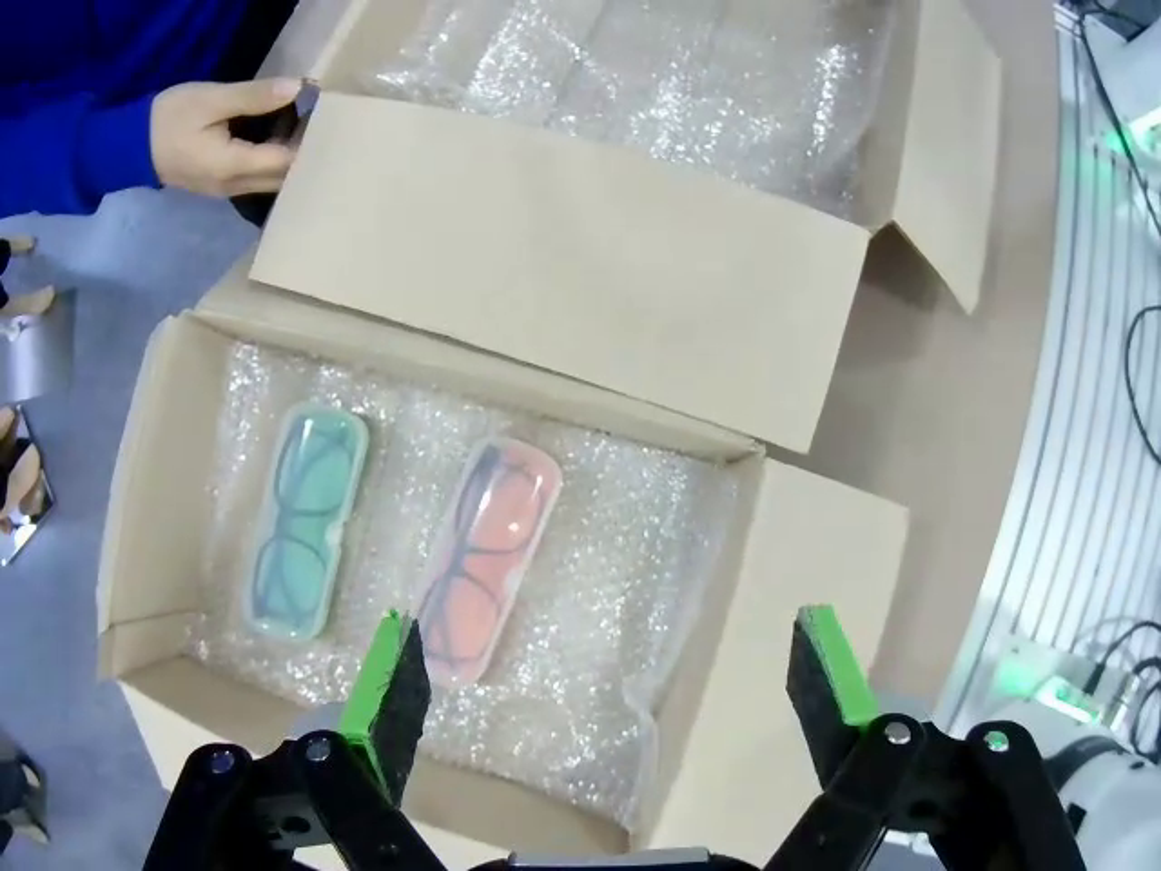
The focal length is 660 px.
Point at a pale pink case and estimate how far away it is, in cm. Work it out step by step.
Position in the image: (485, 552)
Edges: (436, 672), (527, 445)
Size in the image = sqrt((527 - 436)**2 + (672 - 445)**2) = 245 px
Physical size ~ 16.6 cm
Depth = focal length * physical size / size in the image = 660 * 16.6 / 245 = 44.7 cm
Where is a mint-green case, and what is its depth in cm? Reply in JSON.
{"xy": [305, 521], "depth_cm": 42.8}
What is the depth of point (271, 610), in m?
0.426
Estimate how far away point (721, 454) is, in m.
0.401
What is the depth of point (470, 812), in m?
0.368
